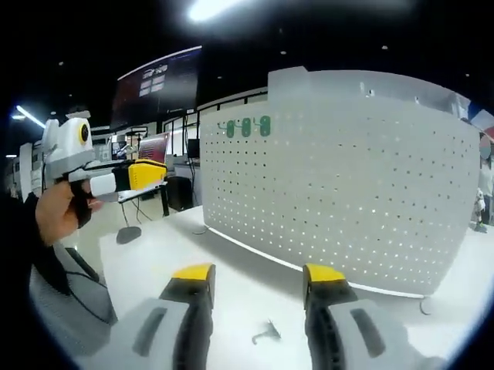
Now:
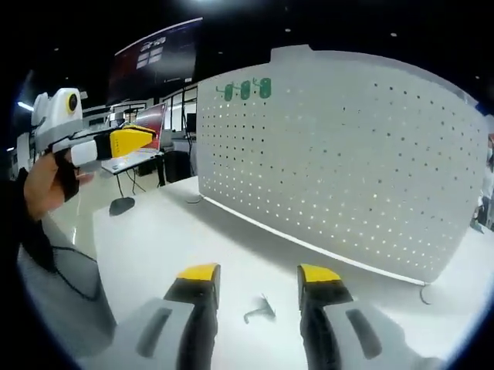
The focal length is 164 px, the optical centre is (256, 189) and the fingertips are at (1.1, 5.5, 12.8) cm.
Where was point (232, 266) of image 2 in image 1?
[237, 293]
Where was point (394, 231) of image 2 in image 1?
[391, 254]
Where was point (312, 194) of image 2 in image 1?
[313, 226]
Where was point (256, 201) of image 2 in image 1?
[260, 233]
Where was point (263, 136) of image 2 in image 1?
[264, 173]
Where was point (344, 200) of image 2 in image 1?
[343, 231]
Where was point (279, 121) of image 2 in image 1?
[279, 158]
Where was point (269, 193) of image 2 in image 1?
[272, 226]
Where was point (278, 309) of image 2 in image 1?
[284, 331]
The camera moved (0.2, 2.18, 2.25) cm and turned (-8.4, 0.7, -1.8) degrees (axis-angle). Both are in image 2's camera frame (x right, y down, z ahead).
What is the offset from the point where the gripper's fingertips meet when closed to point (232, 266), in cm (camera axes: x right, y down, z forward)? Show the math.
Match in image 1: (237, 293)
Lens distortion: too large to triangulate
Estimated depth ~ 27.1 cm
Right of the camera ~ -4.3 cm
Down from the camera ~ 14.0 cm
Offset = (right, down, depth) - fingertips = (-4.3, 14.0, 27.1) - (1.1, 5.5, 12.8) = (-5.4, 8.5, 14.3) cm
Between the fingers? no
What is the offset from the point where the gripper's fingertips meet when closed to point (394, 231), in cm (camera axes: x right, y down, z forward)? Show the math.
Match in image 1: (391, 254)
Lens distortion: too large to triangulate
Estimated depth ~ 20.3 cm
Right of the camera ~ 23.9 cm
Down from the camera ~ 7.4 cm
Offset = (right, down, depth) - fingertips = (23.9, 7.4, 20.3) - (1.1, 5.5, 12.8) = (22.8, 1.9, 7.5) cm
Between the fingers? no
